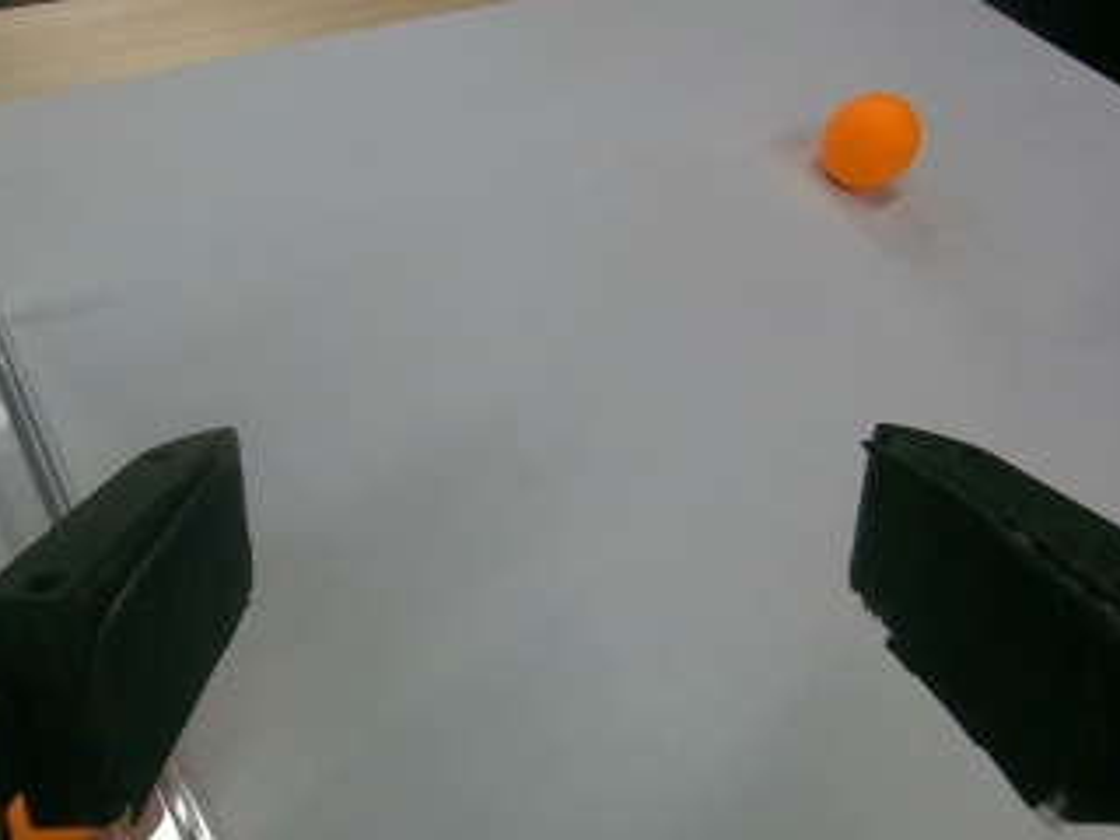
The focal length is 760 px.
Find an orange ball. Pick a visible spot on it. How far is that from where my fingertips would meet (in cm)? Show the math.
Where the fingertips would meet: at (541, 470), depth ~ 11.4 cm
Orange ball: at (869, 141), depth ~ 32.4 cm
Ahead = object depth - fingertip depth = 32.4 - 11.4 = 21.0 cm
Right of the fingertips ~ 15.9 cm
Down from the fingertips ~ -12.7 cm
Straight-line distance = sqrt(ahead**2 + right**2 + down**2) = sqrt(21.0**2 + 15.9**2 + (-12.7)**2) = 29.2 cm
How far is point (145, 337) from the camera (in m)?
0.237
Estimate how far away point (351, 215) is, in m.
0.284
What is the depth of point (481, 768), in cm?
18.3
